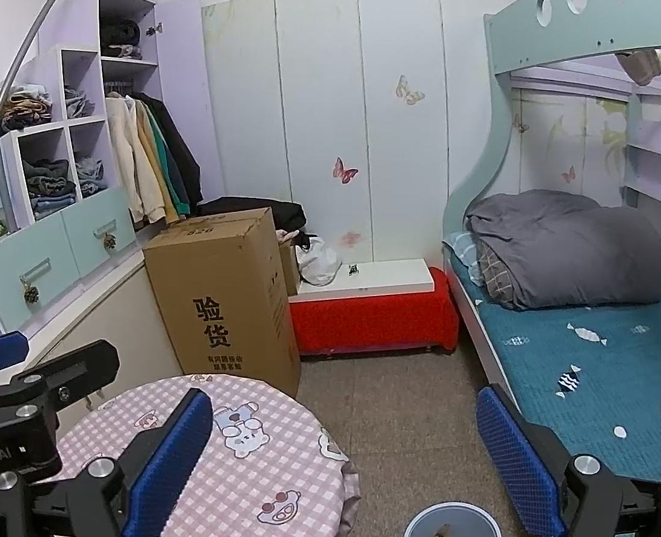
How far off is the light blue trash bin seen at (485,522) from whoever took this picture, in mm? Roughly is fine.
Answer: 730
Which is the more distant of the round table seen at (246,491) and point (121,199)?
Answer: point (121,199)
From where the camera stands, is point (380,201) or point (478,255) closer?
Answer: point (478,255)
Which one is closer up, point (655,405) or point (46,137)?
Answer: point (655,405)
